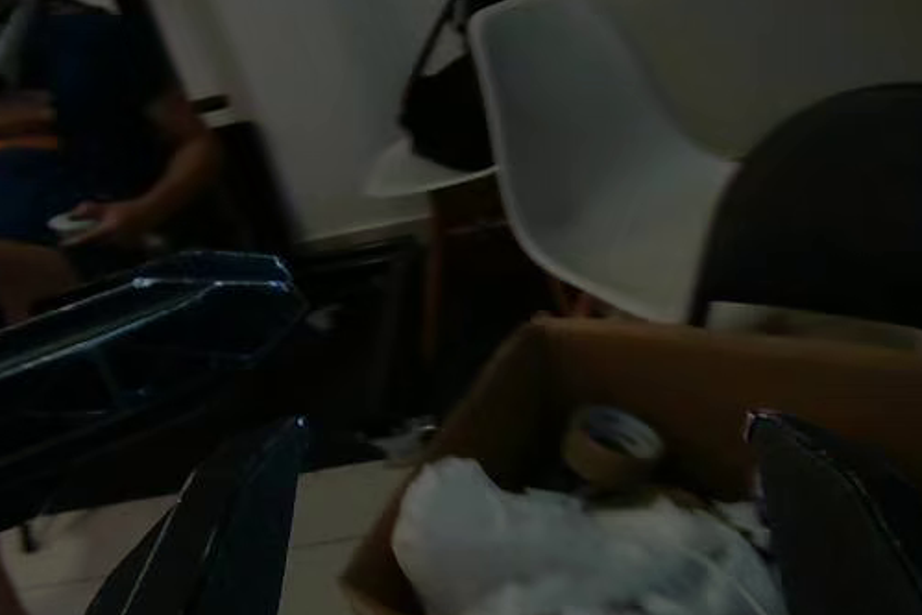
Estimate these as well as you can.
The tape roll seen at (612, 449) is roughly 7.2 centimeters across.
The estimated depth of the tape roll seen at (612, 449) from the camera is 58.4 centimeters.
